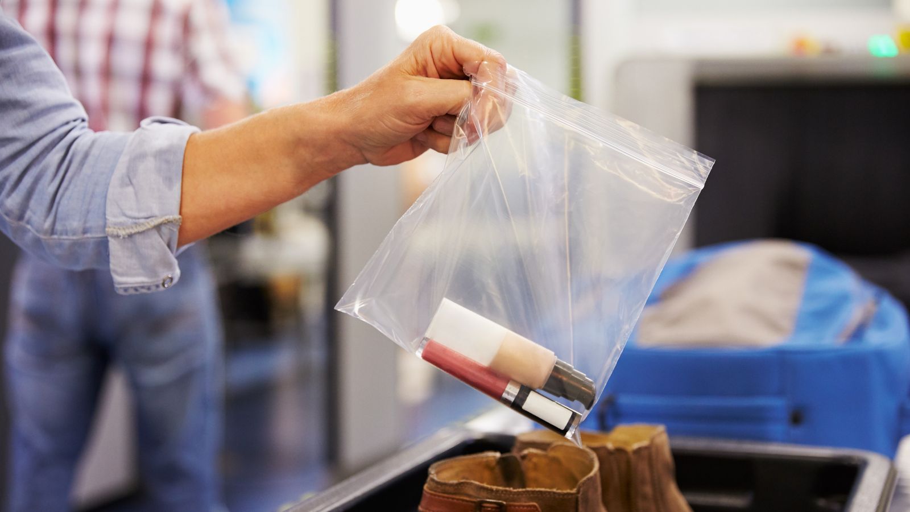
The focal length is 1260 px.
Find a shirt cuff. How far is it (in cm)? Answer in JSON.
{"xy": [148, 207], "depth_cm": 85.4}
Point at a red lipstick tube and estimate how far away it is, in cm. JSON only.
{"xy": [500, 387], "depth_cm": 76.9}
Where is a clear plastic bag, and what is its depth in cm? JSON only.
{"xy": [532, 248], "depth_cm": 82.7}
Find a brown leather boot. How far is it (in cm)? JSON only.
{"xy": [515, 482], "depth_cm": 86.3}
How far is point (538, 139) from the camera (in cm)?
83.4
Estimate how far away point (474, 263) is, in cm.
81.4
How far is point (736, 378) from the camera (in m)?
1.215
